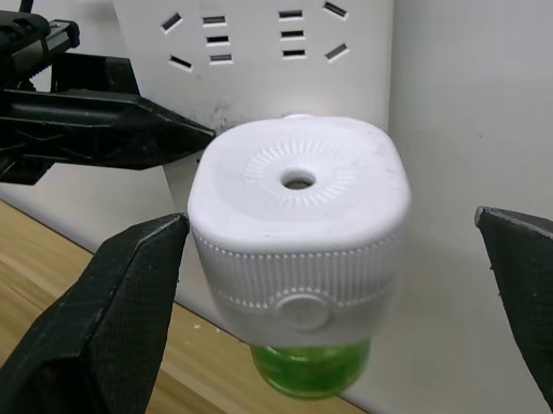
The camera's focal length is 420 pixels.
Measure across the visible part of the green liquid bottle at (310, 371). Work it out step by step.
Actual size ~ 3.4 cm
Edges: (261, 374), (364, 368)
Apparent size = sqrt((364 - 261)**2 + (374 - 368)**2) = 103 px
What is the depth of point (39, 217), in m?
0.505
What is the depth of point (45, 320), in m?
0.062
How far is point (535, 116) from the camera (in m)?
0.152
